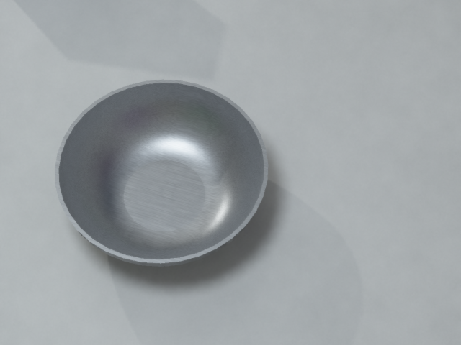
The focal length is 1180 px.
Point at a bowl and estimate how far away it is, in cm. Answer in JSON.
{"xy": [161, 172], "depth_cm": 93.5}
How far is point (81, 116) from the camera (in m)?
0.91
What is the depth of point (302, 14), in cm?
101.9
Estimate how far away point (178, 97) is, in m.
0.94
